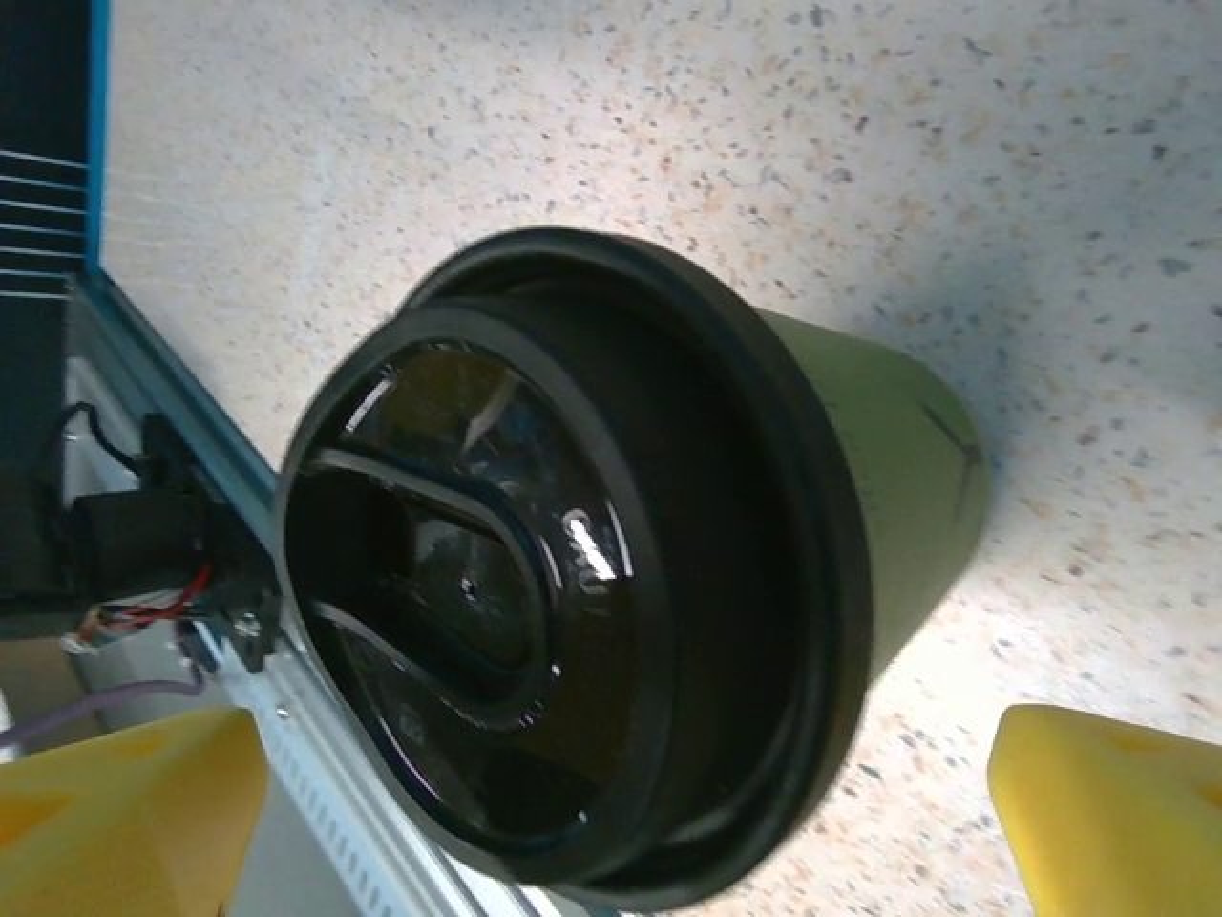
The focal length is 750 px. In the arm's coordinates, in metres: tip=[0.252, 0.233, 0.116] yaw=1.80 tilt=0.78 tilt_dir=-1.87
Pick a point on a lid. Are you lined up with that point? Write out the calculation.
Lid: at (499, 575)
Where the gripper would land if lowered vertically: (624, 743)
Error right in the picture ~ -0.008 m
Error up in the picture ~ 0.022 m
Picture right, in the arm's axes = (cos(yaw), sin(yaw)) = (cos(1.80), sin(1.80)) = (-0.227, 0.974)
Picture up, in the arm's axes = (-sin(yaw), cos(yaw)) = (-0.974, -0.227)
Move = error right * picture right + error up * picture up = -0.008 * (-0.227, 0.974) + 0.022 * (-0.974, -0.227) = (-0.020, -0.013) m
Target = tip + move = (0.252, 0.233) + (-0.020, -0.013) = (0.232, 0.220) m
Distance to move = sqrt((-0.020)**2 + (-0.013)**2) = 0.024 m
Lined up (within 0.02 m)? 0.024 >= 0.02, so no
